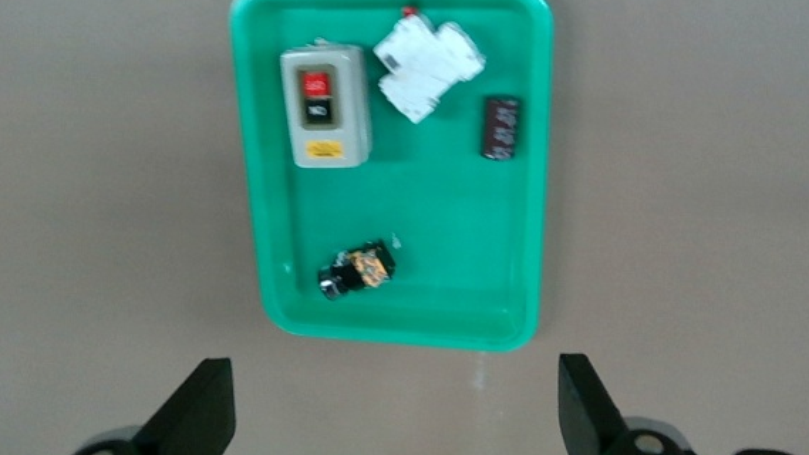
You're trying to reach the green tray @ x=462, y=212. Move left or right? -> Right
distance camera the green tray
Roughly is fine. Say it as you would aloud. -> Fifty-one centimetres
